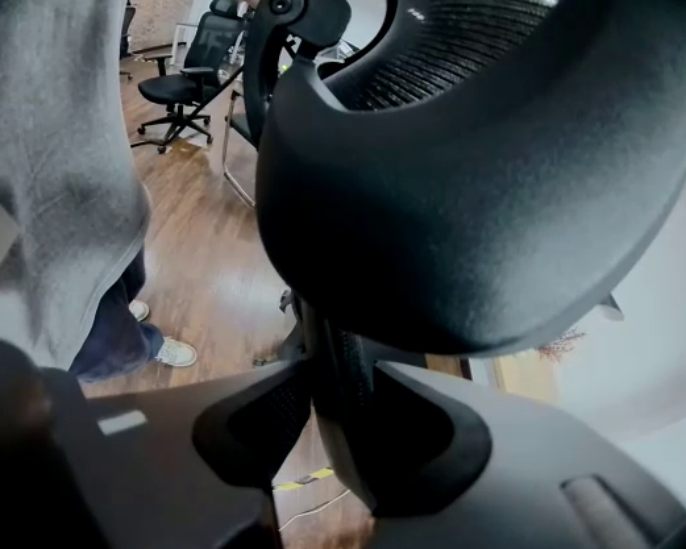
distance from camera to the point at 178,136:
43.7 inches
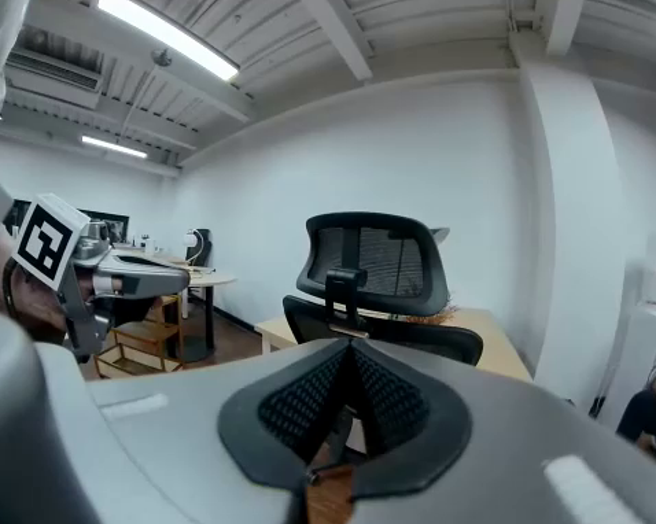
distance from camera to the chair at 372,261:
14.6 inches
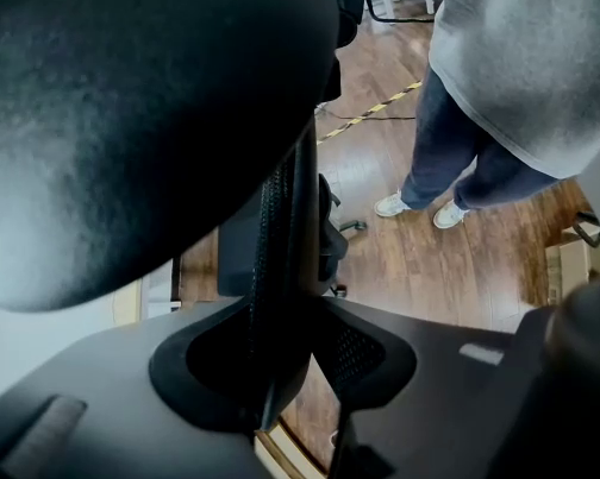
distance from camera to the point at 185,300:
57.4 inches
